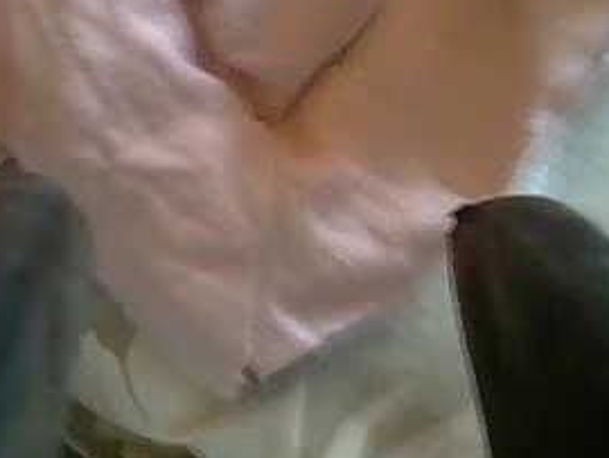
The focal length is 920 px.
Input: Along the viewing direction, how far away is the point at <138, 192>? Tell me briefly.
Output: About 16.9 cm.
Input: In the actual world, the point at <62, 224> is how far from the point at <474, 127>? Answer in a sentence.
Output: I'd say 10.9 cm.
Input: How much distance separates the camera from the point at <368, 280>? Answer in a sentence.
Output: That's 18.8 cm.
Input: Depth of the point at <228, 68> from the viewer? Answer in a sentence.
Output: It's 16.7 cm away.
